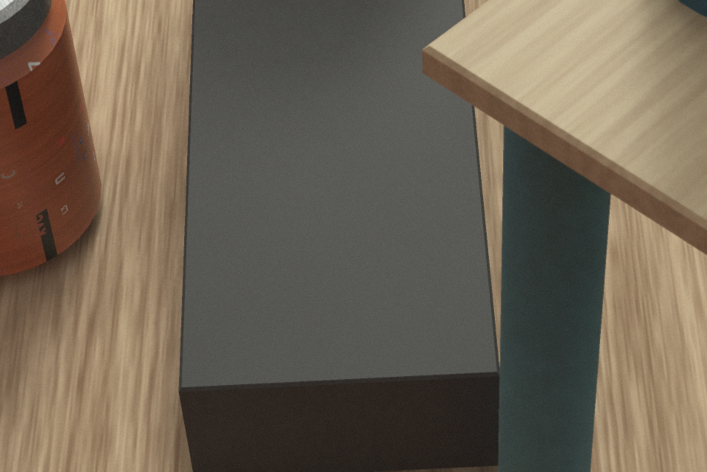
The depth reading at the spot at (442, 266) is 0.523 meters.
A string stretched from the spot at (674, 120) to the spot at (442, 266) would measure 0.168 meters.
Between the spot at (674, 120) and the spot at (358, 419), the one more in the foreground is the spot at (674, 120).
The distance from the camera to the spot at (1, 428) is 0.544 meters.
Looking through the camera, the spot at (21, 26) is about 0.520 meters away.
